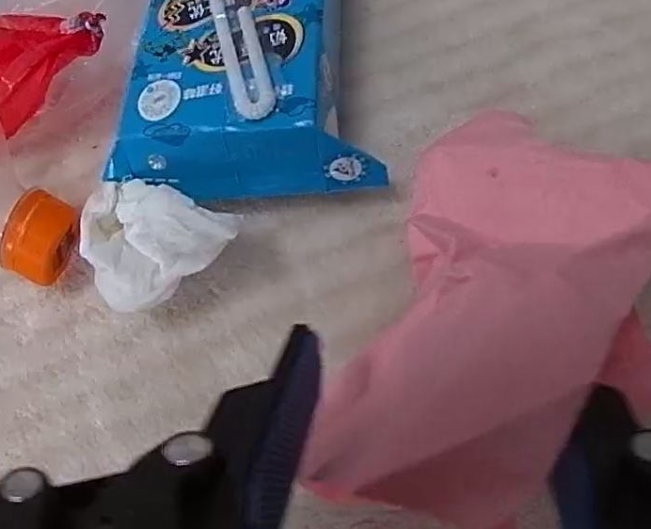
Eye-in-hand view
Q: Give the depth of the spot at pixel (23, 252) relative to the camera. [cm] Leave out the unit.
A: 17.6
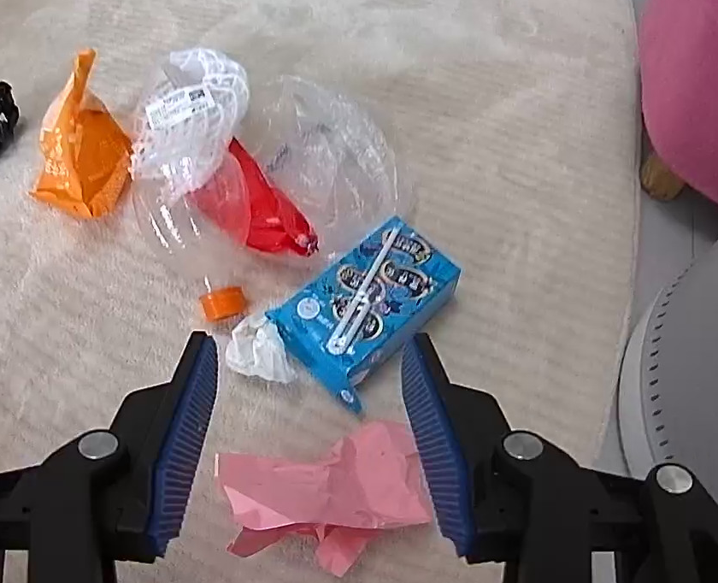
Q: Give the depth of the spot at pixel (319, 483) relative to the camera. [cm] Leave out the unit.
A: 27.9
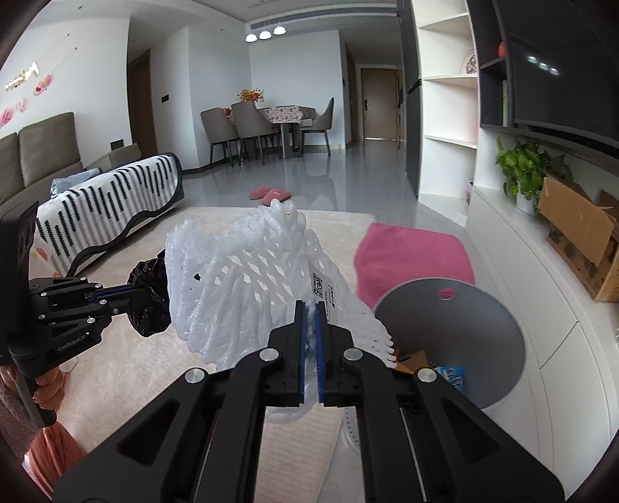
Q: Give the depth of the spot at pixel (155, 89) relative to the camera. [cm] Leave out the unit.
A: 245.1
